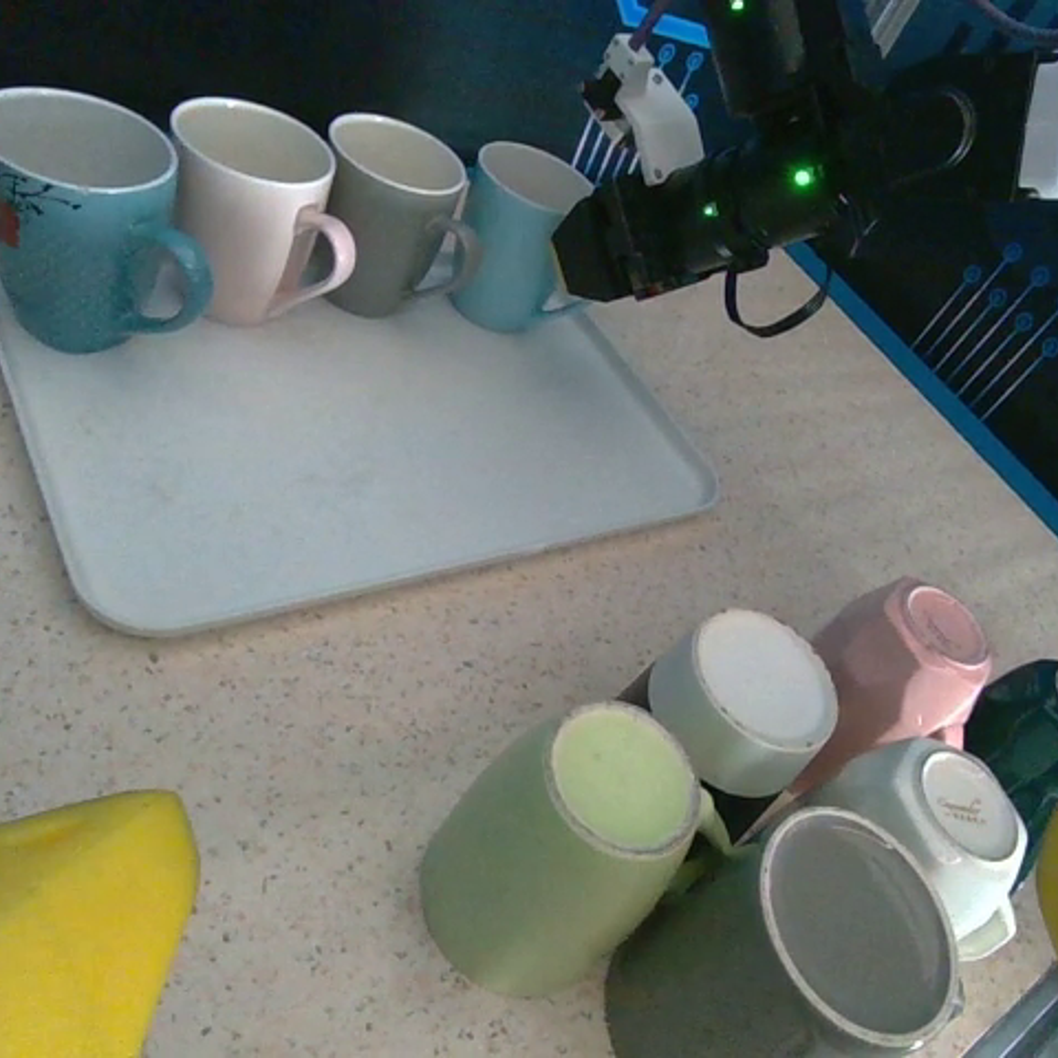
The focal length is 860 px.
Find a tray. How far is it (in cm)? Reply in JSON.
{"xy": [232, 474], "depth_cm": 42.6}
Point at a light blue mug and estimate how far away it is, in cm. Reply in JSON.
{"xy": [545, 188], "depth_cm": 58.3}
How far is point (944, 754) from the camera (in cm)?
34.0
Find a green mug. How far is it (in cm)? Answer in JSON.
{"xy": [565, 843], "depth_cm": 26.7}
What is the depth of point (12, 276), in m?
0.40
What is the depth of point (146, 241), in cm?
39.0
